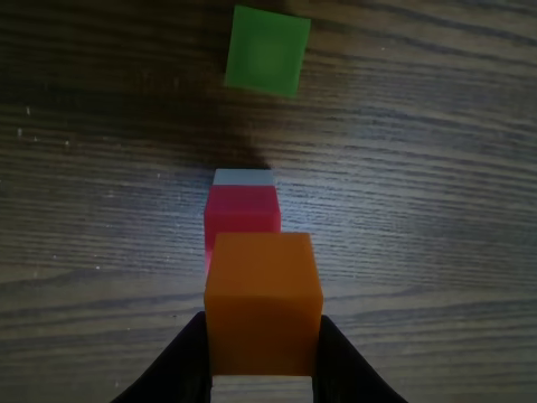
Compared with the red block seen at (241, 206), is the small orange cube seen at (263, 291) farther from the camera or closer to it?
Closer
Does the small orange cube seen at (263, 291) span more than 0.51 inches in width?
Yes
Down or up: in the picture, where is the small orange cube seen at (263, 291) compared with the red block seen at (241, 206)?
Down
